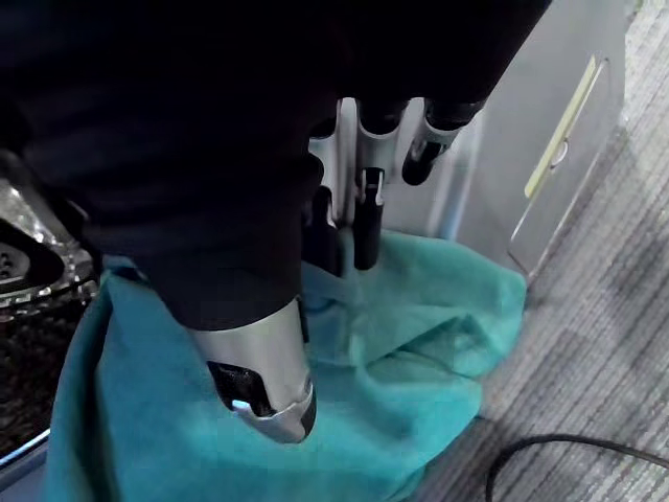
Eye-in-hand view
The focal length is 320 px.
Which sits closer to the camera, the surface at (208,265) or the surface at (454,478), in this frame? the surface at (208,265)
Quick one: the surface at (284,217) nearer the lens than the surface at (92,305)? yes
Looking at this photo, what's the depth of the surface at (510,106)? 17.9 cm
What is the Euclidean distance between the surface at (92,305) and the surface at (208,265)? 9.9 cm
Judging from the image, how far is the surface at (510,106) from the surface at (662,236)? 19.9 cm
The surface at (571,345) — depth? 27.9 cm
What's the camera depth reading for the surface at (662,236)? 25.4 cm
